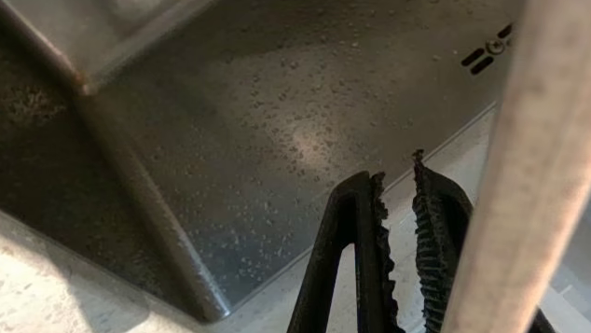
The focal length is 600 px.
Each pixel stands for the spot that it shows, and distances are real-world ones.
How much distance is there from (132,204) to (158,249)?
0.035 metres

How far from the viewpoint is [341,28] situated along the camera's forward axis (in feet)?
1.384

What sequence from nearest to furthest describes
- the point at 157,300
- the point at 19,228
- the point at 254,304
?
the point at 19,228 → the point at 157,300 → the point at 254,304

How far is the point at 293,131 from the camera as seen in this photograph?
0.400 meters

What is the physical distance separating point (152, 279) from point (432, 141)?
18.9 cm

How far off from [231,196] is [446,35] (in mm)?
180

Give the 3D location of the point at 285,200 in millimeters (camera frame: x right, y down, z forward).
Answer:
(-6, 22, 382)

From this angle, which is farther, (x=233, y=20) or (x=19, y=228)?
(x=233, y=20)

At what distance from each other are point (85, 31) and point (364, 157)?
0.203 meters

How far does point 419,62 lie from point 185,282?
207mm

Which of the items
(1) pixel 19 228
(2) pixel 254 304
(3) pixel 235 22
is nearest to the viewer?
(1) pixel 19 228

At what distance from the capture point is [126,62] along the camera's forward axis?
442mm

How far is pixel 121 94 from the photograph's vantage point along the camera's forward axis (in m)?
0.435

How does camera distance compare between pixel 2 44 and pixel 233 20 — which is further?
pixel 233 20

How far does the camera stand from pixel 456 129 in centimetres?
37.9

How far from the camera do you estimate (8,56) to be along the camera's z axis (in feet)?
1.185

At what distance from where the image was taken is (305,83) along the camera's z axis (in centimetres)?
41.1

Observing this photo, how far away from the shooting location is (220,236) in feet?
1.250

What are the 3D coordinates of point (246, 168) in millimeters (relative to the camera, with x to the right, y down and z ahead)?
(-32, 2, 397)

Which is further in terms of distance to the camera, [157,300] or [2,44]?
[2,44]

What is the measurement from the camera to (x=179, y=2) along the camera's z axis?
1.436 feet

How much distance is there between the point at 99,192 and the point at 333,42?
0.186 meters

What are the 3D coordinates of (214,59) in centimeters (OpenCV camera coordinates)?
(-5.6, -7.4, 43.2)
